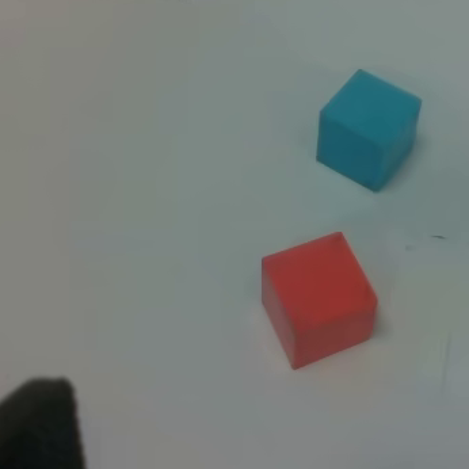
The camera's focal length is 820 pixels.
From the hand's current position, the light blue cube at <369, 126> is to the right.
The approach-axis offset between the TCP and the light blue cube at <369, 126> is 296 mm.
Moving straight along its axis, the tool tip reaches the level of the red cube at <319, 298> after 211 mm.
